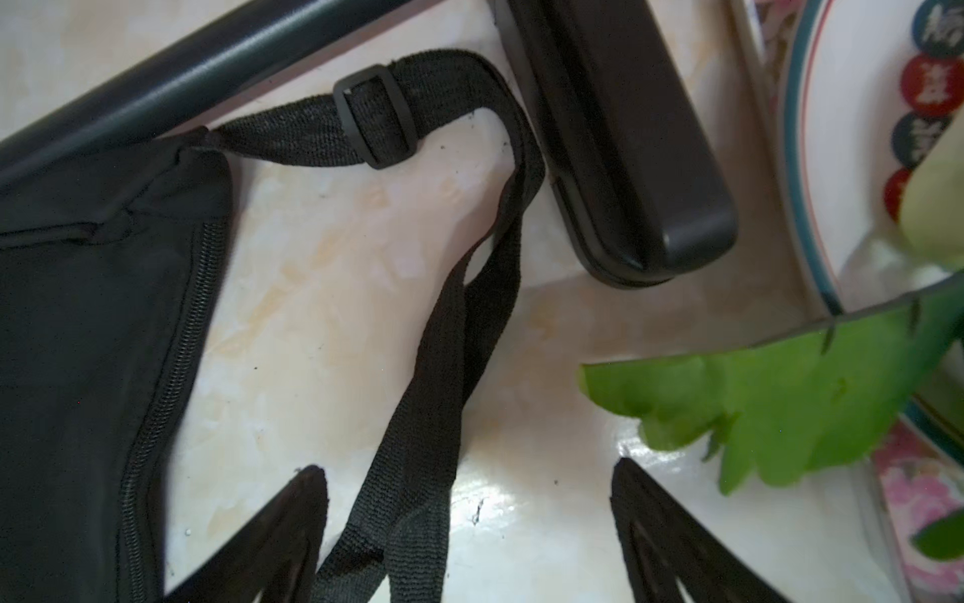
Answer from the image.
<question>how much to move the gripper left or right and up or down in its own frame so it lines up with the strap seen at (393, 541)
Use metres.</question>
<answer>Move 0.029 metres left and 0.047 metres down.</answer>
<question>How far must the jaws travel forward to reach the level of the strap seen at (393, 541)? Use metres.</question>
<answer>Roughly 0.011 metres.</answer>
